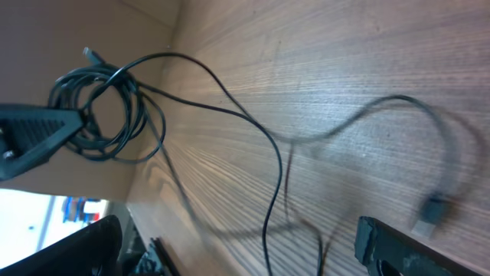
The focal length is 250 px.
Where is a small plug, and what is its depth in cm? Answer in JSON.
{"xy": [432, 211], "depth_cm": 17.9}
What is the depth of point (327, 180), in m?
0.256
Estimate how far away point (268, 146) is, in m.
0.341
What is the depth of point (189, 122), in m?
0.592
